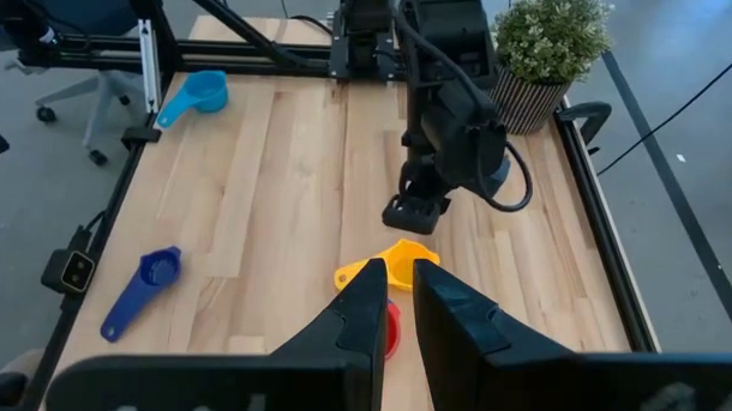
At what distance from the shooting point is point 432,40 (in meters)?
0.329

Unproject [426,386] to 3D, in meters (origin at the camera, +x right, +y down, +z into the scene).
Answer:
(0.074, 0.220, 0.470)

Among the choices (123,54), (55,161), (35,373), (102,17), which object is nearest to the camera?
(35,373)

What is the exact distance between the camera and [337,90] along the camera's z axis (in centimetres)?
74.0

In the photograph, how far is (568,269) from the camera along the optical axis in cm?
56.5

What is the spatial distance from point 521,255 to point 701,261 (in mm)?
1559

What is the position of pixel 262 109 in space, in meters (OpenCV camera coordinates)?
(-0.188, -0.174, 0.703)

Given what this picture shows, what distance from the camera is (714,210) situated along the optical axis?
5.718 ft

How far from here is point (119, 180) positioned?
606 millimetres

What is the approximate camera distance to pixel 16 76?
1864mm

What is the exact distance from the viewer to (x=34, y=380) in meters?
0.452

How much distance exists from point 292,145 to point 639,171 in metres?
1.856

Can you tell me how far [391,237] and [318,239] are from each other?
4.24 inches

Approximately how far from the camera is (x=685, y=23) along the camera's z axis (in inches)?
101.85

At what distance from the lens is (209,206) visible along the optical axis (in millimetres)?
590

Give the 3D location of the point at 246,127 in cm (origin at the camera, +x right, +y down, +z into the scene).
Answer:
(-20.9, -13.6, 67.8)

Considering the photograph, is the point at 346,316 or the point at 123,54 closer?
the point at 346,316

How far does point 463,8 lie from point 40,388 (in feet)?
2.014

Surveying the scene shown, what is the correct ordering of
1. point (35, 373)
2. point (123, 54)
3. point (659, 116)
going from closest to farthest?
1. point (35, 373)
2. point (123, 54)
3. point (659, 116)

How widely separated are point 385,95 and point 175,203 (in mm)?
416

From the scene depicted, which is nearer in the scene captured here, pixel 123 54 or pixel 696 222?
pixel 123 54

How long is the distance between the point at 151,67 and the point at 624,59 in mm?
2633

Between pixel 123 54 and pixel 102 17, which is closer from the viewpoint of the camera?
pixel 123 54
